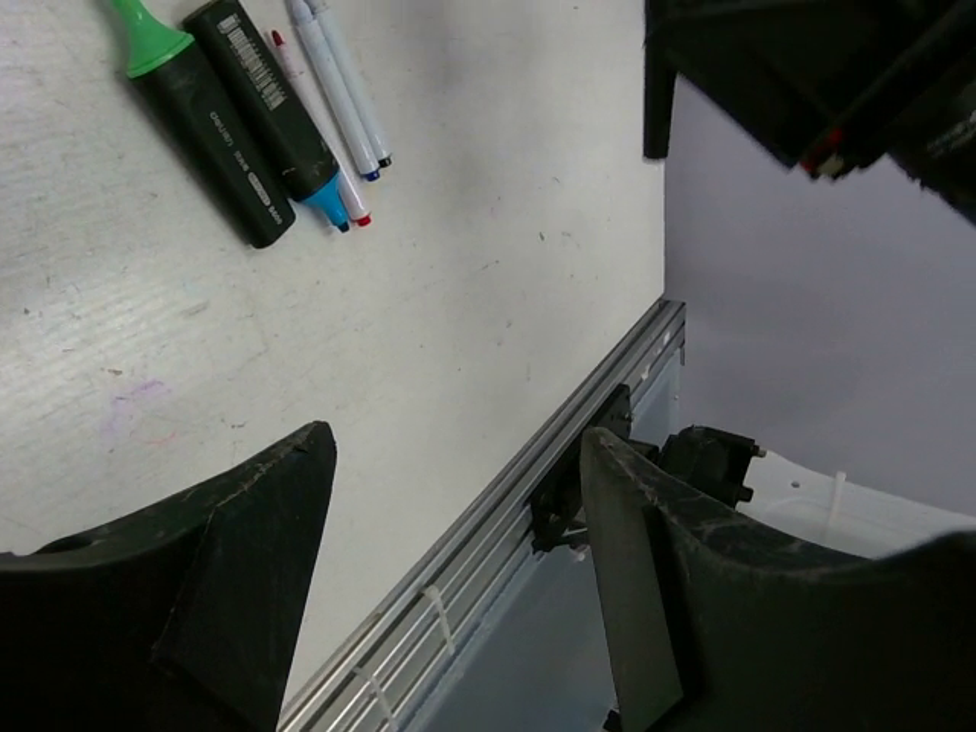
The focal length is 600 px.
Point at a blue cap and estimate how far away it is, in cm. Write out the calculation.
Pixel: (327, 199)
Edges: (319, 189), (348, 227)
Size in pixels = sqrt((348 - 319)^2 + (227 - 189)^2) = 48 px
Physical size: about 2.1 cm
Depth = focal length * physical size / size in pixels = 600 * 2.1 / 48 = 26.2 cm
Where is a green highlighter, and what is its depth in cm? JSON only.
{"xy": [171, 75], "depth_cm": 19.4}
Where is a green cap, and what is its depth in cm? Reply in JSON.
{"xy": [154, 41], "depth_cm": 19.0}
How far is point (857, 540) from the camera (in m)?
0.43
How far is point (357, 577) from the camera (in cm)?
33.8
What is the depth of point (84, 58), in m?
0.19
